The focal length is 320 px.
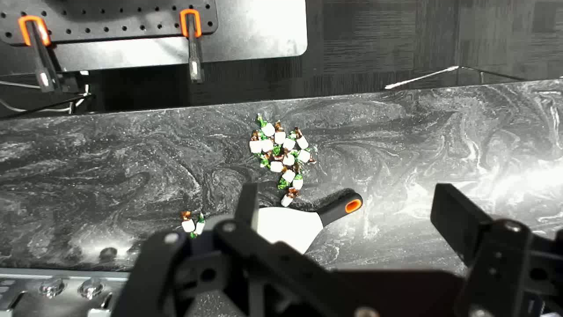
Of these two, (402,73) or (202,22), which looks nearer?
(202,22)

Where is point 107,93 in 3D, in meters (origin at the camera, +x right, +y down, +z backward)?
(-0.757, -0.285, -1.385)

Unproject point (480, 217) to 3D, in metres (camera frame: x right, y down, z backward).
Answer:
(0.076, 0.022, -0.126)

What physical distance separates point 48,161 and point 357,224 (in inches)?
23.00

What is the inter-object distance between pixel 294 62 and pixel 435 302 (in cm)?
155.3

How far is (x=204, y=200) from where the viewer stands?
23.67 inches

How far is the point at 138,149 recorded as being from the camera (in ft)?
1.818

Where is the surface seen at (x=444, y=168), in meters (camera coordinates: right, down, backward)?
(0.354, 0.020, -0.713)

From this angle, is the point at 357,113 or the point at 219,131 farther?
the point at 357,113

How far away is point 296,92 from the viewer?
5.212 feet

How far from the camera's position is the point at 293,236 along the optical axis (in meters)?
0.636

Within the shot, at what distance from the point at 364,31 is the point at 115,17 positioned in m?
1.349

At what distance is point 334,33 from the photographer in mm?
1561

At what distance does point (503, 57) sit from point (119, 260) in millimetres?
2084

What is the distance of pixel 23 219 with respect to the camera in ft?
1.758

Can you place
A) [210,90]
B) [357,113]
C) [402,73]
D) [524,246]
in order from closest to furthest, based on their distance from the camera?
[524,246]
[357,113]
[210,90]
[402,73]

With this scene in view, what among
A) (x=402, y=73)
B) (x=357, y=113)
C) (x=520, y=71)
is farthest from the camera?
(x=520, y=71)

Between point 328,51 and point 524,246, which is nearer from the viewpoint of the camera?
point 524,246

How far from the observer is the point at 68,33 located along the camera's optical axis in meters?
0.478

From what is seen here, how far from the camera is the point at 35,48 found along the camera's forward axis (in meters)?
0.462

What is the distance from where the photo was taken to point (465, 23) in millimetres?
1699

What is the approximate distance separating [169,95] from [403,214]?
1147 mm

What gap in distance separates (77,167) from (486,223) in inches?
23.28
